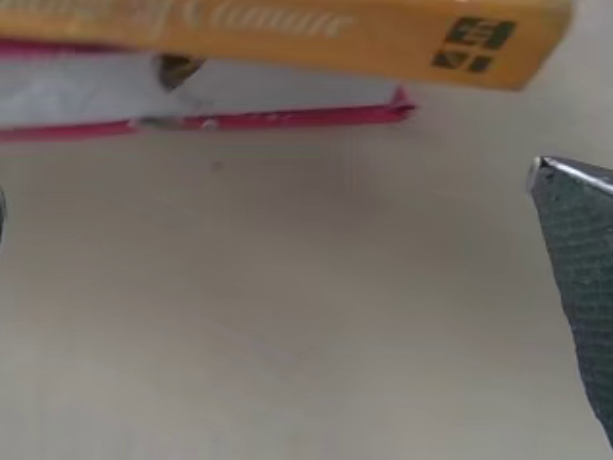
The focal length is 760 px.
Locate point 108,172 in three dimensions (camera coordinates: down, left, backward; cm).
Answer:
(-1.4, 4.7, -17.5)

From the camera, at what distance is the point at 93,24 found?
0.454ft

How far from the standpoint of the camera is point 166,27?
142 millimetres

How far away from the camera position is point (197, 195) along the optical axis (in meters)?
0.177

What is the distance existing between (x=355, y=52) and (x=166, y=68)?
4.6 centimetres

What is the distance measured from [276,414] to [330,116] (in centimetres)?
8.5

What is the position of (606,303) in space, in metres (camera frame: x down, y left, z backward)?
(0.008, -0.034, -0.093)

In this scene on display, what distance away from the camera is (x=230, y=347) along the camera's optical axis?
0.151 meters

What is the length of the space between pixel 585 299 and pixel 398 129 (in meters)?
0.115

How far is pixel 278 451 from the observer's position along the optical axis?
0.142m

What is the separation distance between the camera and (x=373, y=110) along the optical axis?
0.666 feet

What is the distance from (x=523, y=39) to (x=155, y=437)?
10.7 centimetres

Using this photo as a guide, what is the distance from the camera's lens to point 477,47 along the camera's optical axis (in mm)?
159

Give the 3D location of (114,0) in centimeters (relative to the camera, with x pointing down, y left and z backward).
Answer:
(-4.3, 3.6, -13.6)

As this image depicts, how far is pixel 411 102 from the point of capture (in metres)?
0.208

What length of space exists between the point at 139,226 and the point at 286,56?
5.0 centimetres

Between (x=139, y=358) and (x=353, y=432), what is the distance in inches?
1.66

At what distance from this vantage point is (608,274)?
0.301ft
